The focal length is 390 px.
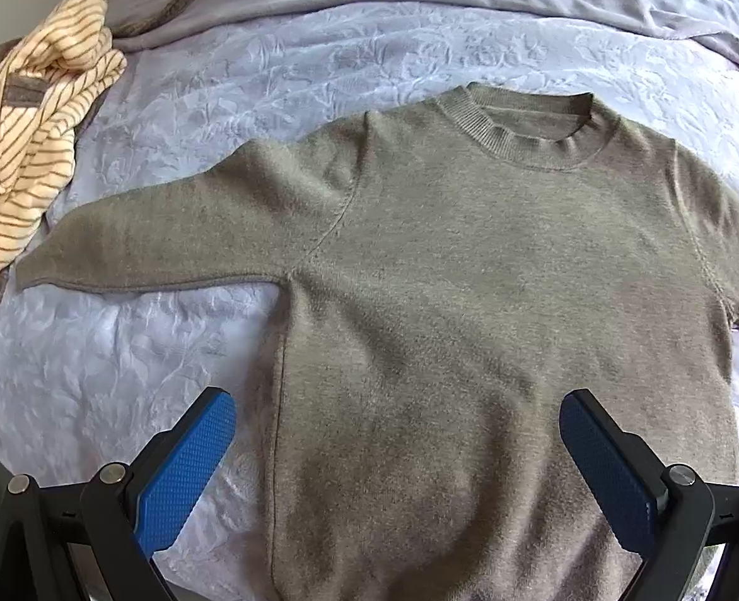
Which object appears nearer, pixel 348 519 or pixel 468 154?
pixel 348 519

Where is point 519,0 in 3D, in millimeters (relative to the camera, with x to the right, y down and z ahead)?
(208, -424, 398)

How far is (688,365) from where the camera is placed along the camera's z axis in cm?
24.8

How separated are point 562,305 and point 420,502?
0.187 meters

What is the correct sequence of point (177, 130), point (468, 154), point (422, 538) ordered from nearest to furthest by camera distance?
point (422, 538) < point (468, 154) < point (177, 130)

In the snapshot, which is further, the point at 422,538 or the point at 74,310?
the point at 74,310

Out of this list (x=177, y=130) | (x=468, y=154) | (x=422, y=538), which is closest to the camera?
(x=422, y=538)

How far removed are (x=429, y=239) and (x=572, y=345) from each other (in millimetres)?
147

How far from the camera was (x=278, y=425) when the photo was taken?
279 millimetres

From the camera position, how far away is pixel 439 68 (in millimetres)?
365

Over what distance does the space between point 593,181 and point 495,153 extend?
10.2 centimetres

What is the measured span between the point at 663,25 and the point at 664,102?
22.2cm

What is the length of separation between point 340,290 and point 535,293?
0.515ft

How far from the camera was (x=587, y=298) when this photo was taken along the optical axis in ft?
0.934

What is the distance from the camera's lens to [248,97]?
0.405 meters

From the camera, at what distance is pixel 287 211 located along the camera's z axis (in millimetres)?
343

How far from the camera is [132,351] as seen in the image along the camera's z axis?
1.065 ft

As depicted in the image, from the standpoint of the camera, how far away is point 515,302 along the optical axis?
29.2cm

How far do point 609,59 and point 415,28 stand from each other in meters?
0.253

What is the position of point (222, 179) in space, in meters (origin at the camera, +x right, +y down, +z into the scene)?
(-0.153, -0.122, 0.368)

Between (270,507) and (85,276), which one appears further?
(85,276)

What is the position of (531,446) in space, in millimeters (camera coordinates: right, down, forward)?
(113, 105, 245)

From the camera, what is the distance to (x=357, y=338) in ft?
0.984
